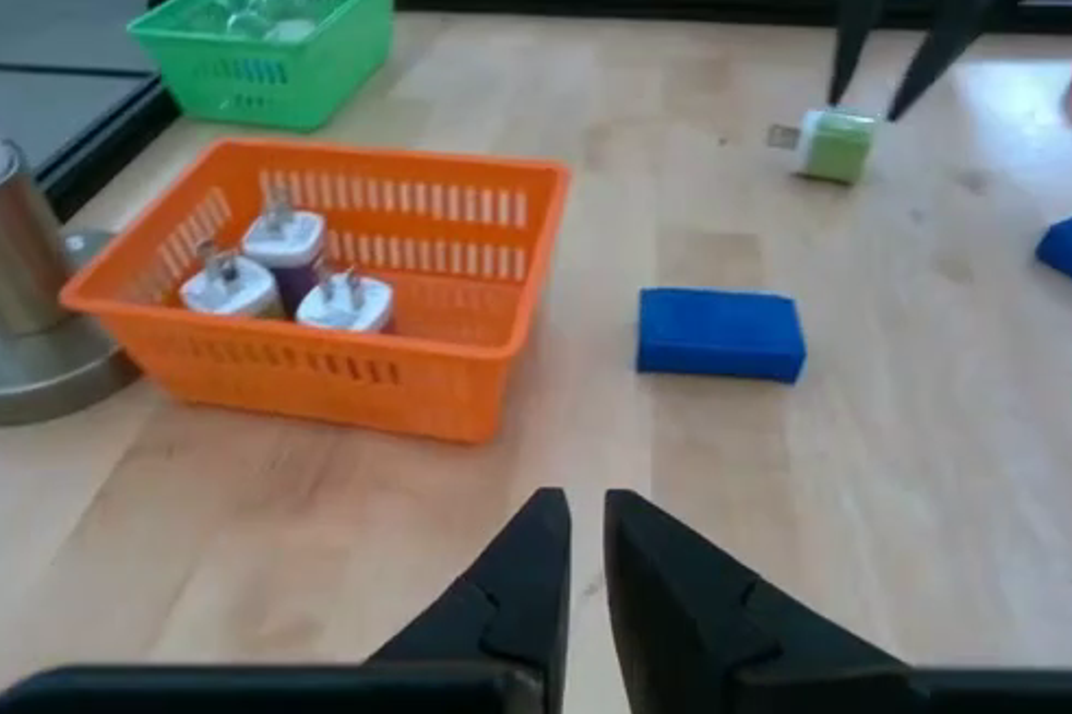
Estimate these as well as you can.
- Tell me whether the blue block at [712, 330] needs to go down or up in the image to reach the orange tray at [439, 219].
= up
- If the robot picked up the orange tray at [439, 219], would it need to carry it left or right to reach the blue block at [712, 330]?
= right
